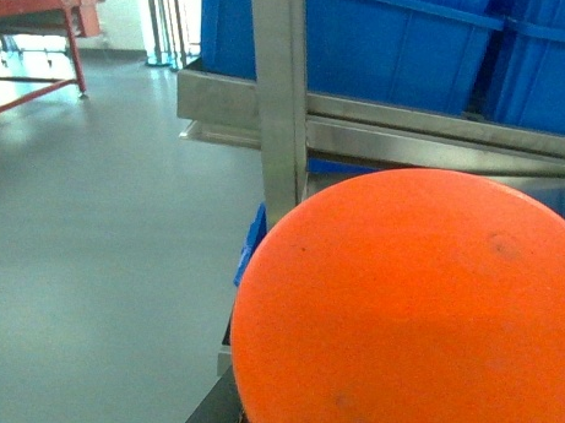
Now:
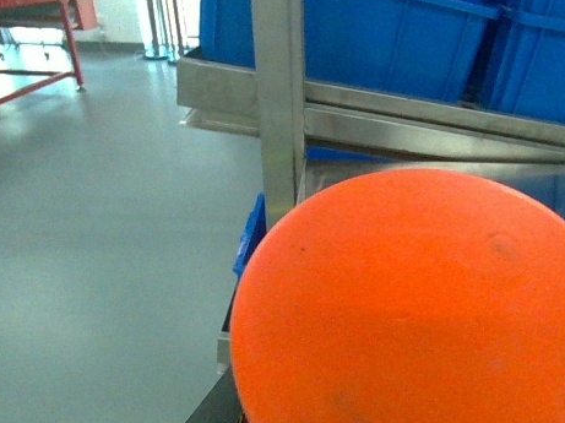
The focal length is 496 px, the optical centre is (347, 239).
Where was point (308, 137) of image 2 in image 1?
[310, 150]
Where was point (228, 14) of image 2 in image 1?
[229, 25]
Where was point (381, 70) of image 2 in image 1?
[384, 82]
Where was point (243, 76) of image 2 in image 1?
[244, 88]
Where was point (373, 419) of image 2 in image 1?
moved
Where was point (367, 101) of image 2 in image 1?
[369, 113]
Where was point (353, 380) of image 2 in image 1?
moved
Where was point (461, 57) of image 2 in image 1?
[465, 68]
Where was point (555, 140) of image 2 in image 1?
[561, 153]
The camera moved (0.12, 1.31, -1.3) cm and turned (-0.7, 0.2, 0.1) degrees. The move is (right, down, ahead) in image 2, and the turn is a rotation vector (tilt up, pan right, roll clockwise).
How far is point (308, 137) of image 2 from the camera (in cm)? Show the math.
Match in image 1: (310, 150)
Lens distortion: small
With the camera's turn undone = (310, 150) rotated by (0.7, -0.2, -0.1) degrees = (308, 144)
Disparity in y = 144 - 137 = 7 px, too small to triangulate
Depth by eye ≈ 75.7 cm
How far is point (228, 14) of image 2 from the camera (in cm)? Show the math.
Match in image 1: (229, 25)
Lens distortion: small
With the camera's turn undone = (229, 25) rotated by (0.7, -0.2, -0.1) degrees = (226, 18)
Disparity in y = 18 - 14 = 4 px, too small to triangulate
Depth by eye ≈ 73.5 cm
